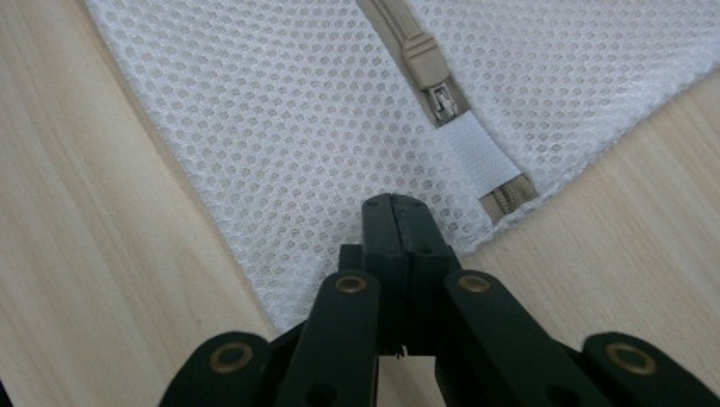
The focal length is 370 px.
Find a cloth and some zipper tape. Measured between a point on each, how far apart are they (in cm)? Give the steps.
Cloth: at (269, 83), depth ≈ 11.9 cm
Zipper tape: at (488, 168), depth ≈ 11.3 cm
Offset across the image ≈ 7.4 cm
Depth offset = 11.9 - 11.3 = 0.6 cm
Total distance = sqrt(offset across the image^2 + depth offset^2) = sqrt(7.4^2 + 0.6^2) = 7.4 cm
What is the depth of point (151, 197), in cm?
11.7
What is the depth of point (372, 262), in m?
0.07
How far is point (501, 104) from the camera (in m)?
0.12
